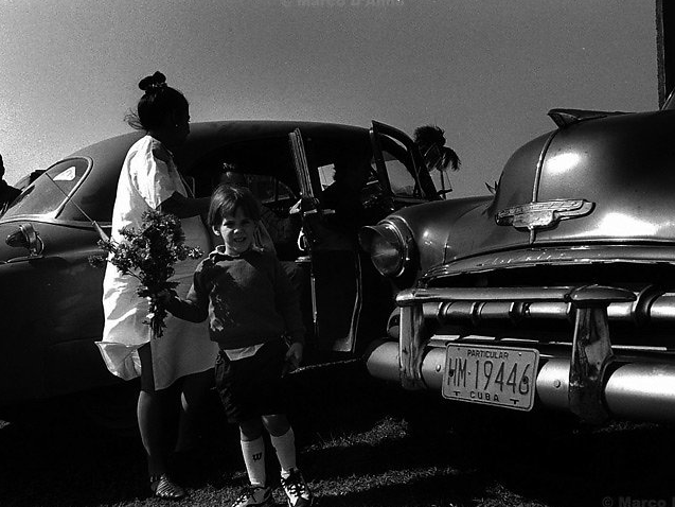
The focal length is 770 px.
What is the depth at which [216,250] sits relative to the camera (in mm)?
3036

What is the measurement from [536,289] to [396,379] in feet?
2.54

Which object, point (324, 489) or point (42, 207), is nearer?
point (324, 489)

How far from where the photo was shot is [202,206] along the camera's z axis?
3.29 m

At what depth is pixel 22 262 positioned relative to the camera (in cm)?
358

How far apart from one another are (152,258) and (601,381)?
61.5 inches

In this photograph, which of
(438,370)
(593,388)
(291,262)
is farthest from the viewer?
(291,262)

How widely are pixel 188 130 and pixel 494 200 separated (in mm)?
1380

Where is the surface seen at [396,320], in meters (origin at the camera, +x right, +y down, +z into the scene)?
(0.25, 0.28, 3.25)

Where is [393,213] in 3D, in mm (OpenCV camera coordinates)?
(255, -180, 3506)

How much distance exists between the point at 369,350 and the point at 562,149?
1141 millimetres

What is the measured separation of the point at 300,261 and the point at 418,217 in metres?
0.91

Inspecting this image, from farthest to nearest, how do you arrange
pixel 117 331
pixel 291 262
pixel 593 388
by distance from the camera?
pixel 291 262
pixel 117 331
pixel 593 388

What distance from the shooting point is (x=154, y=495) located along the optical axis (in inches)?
129

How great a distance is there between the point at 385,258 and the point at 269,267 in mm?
603

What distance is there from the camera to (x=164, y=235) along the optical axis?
282 cm

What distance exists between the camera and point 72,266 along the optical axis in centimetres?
370

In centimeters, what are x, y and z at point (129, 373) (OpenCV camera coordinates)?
(-90, 52, 336)

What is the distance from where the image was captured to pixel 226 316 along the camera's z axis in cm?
288

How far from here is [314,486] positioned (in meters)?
3.18

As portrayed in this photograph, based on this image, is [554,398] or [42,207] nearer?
[554,398]

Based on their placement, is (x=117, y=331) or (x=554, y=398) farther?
(x=117, y=331)

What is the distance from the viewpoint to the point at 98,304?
3.75 m
